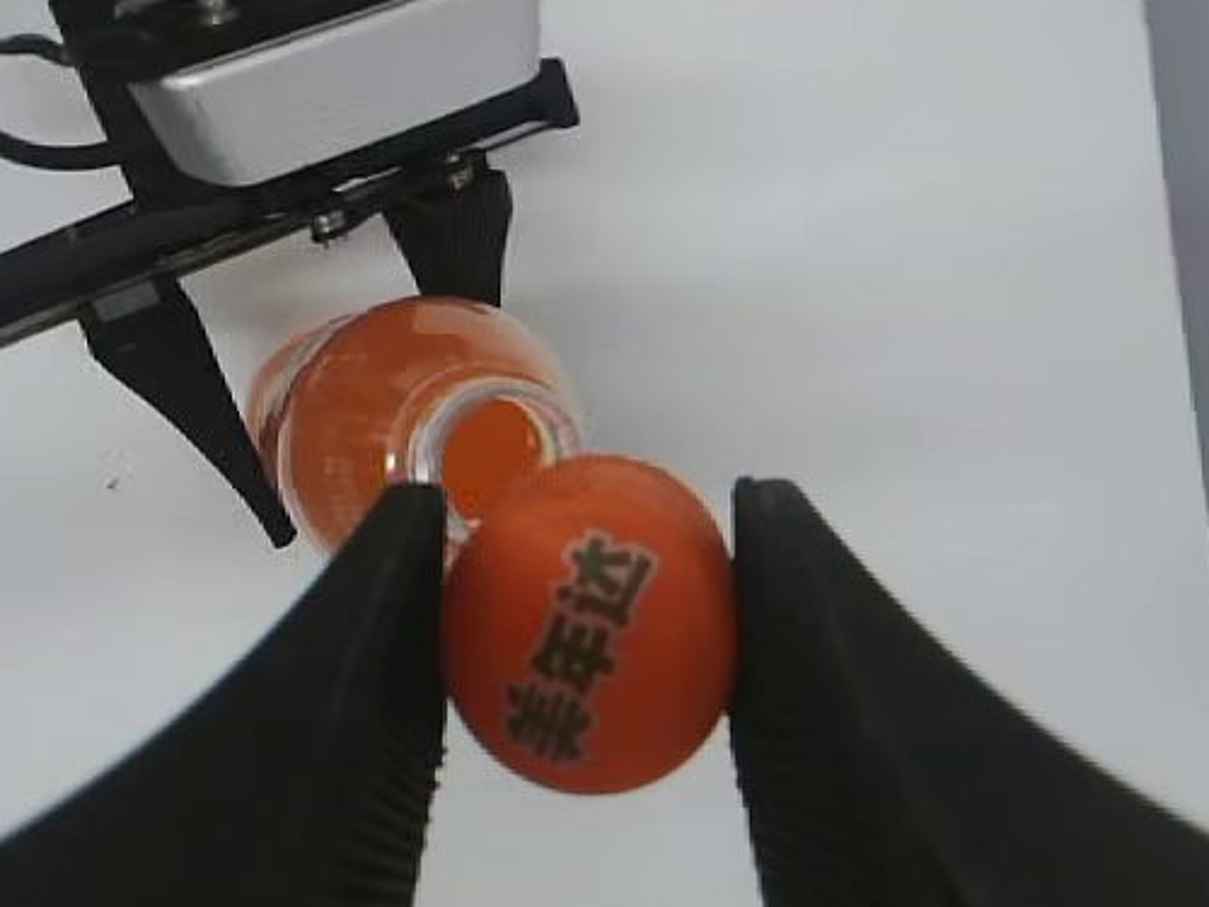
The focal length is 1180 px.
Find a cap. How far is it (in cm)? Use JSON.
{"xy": [588, 622], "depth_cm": 10.9}
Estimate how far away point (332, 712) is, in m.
0.08
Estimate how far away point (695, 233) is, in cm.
44.3
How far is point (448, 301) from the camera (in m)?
0.24
